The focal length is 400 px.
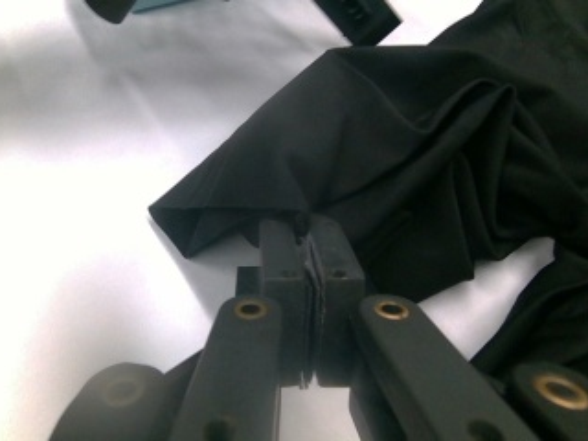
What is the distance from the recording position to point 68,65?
0.758 feet

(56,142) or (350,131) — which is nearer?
(350,131)

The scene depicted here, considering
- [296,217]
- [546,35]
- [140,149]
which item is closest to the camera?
[296,217]

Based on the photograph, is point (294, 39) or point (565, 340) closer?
point (565, 340)

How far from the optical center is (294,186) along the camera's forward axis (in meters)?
0.119

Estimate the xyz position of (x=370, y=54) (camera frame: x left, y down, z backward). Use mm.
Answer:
(-27, -60, -145)

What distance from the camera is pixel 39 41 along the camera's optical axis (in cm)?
24.5

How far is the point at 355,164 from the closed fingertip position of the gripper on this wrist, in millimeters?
35

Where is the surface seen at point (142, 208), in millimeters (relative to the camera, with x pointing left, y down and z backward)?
(67, -5, -173)

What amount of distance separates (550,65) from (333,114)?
0.176 metres

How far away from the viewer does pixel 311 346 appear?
82 millimetres

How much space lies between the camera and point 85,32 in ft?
0.828

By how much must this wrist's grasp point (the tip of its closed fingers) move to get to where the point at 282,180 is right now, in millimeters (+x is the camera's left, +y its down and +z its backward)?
(3, -18, -8)

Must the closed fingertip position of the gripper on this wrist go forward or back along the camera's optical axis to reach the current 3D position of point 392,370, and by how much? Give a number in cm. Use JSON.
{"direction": "back", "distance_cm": 5.5}

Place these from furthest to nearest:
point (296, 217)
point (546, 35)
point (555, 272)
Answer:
1. point (546, 35)
2. point (555, 272)
3. point (296, 217)

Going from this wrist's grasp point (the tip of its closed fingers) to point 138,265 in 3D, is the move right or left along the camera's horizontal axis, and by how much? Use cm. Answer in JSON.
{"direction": "left", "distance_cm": 6.2}

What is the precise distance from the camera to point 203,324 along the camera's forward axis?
14.4 centimetres

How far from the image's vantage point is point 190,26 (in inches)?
10.15

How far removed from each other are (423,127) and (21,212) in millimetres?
170

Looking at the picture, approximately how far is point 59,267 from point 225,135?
98 millimetres

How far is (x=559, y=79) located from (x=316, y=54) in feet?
0.438

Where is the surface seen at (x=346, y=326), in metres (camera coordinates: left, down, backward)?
(-0.010, 0.020, -0.077)

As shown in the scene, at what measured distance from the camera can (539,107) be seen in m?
0.191

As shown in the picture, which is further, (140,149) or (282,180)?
(140,149)

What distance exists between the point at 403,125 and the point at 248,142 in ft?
0.163

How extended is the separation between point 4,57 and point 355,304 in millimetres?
276

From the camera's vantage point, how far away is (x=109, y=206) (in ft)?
0.565
